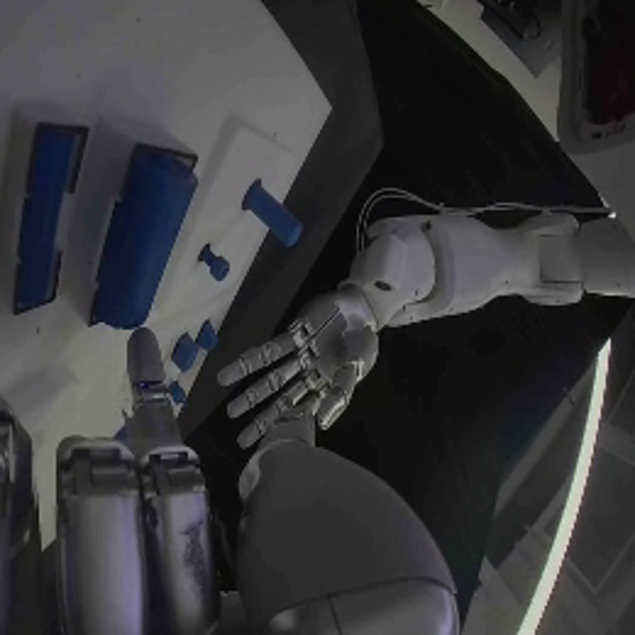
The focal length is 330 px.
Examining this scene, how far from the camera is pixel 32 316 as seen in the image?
0.362 feet

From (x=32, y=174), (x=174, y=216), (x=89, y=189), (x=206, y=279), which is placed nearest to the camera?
(x=32, y=174)

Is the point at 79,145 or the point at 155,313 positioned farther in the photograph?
the point at 155,313

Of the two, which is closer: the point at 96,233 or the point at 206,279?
the point at 96,233

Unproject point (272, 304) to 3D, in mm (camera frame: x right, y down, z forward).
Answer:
(-83, -20, 622)

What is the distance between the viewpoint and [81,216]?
0.332 feet

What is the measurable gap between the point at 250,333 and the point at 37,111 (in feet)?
1.725

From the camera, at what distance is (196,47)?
12.7 cm

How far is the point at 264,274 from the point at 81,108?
0.364 m

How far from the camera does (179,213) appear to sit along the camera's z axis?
12.9 centimetres

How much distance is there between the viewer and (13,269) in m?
0.091

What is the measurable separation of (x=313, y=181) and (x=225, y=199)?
0.216 meters

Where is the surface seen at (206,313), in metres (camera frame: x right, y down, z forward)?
(-0.107, -0.005, 0.312)

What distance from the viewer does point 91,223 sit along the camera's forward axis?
0.107 meters

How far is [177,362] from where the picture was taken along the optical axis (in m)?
0.271

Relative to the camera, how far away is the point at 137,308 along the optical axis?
0.135m

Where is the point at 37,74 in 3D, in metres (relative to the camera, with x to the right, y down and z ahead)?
(-0.077, -0.066, 0.068)

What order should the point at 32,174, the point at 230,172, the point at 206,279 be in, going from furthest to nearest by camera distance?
the point at 206,279
the point at 230,172
the point at 32,174

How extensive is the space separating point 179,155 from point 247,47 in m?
0.072

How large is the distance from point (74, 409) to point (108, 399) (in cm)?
4.2

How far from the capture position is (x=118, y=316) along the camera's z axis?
0.130 meters

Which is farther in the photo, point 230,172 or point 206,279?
point 206,279

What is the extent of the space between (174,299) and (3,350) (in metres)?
0.136
